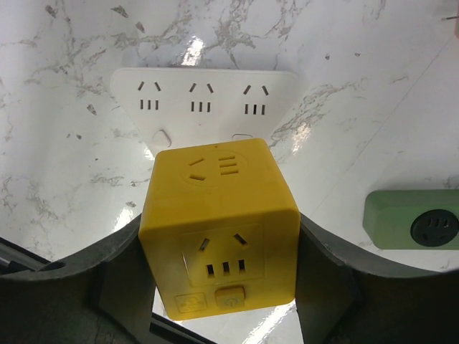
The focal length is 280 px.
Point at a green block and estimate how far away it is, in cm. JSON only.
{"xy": [391, 213], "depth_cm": 23.7}
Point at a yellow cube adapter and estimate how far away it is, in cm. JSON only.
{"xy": [219, 233], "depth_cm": 10.1}
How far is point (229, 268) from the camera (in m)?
0.110
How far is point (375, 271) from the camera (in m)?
0.064
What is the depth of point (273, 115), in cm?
21.5
